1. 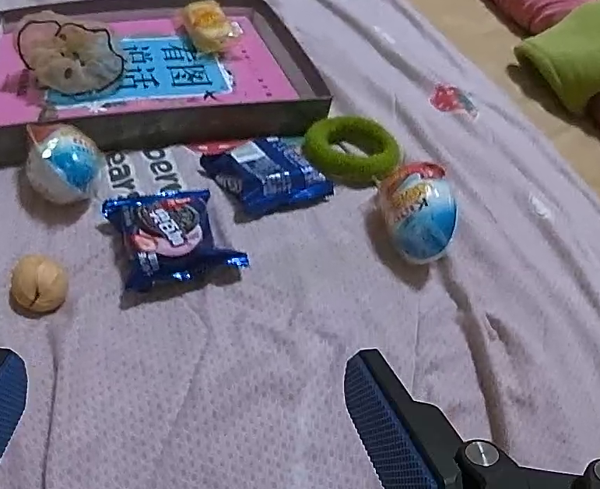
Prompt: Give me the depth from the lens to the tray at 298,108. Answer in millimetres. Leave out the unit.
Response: 387

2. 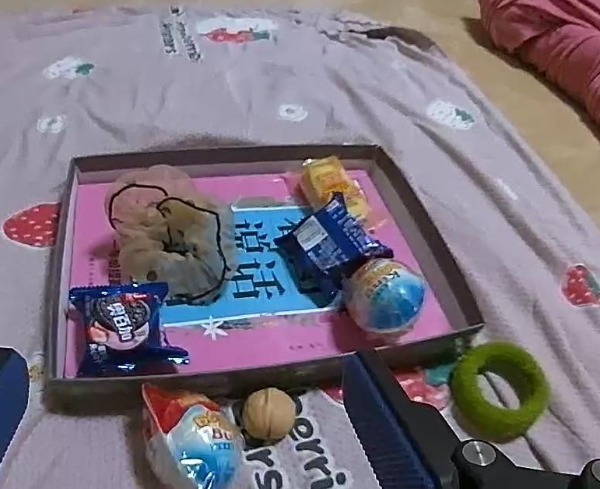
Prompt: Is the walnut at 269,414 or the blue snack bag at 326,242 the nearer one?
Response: walnut

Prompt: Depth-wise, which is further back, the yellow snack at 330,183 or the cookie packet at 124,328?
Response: yellow snack

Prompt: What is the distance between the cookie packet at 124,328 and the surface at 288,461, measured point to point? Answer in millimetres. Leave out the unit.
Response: 134

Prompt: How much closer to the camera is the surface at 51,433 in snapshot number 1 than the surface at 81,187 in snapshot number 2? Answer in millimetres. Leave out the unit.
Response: 216

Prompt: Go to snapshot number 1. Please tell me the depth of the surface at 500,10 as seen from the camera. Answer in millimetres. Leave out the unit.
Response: 811

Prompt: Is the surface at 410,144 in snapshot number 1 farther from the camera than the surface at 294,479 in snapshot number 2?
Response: yes

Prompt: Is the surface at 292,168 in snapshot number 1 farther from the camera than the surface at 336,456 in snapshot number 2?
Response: yes

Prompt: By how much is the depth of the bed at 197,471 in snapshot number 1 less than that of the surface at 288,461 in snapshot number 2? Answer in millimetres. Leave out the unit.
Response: 77

